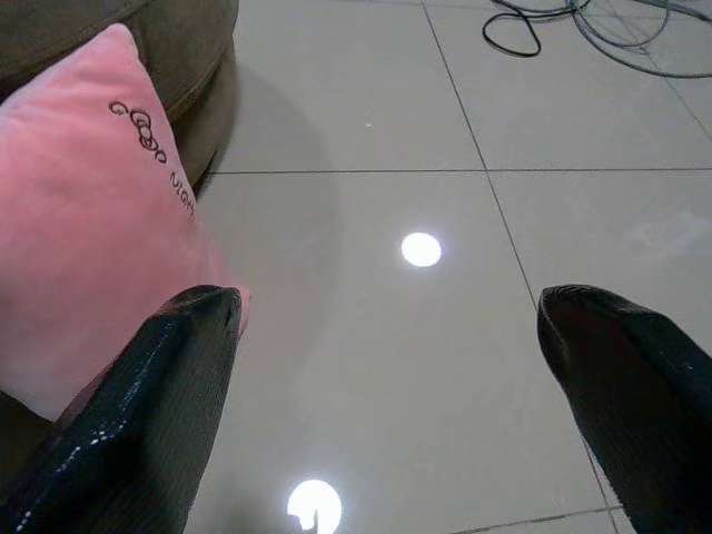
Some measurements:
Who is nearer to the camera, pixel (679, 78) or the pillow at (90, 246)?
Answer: It's the pillow at (90, 246).
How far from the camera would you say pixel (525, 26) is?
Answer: The camera is 109.9 centimeters from pixel (525, 26).
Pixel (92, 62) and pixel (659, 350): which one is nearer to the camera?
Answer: Pixel (659, 350) is in front.
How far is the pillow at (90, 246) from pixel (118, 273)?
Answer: Looks like 3.5 centimeters.
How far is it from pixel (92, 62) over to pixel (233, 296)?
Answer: About 35.0 centimeters.
